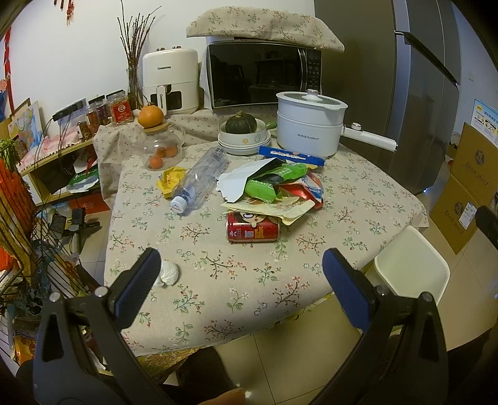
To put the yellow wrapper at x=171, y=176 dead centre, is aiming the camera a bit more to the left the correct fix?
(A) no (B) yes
B

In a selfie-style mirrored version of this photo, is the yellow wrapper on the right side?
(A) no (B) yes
B

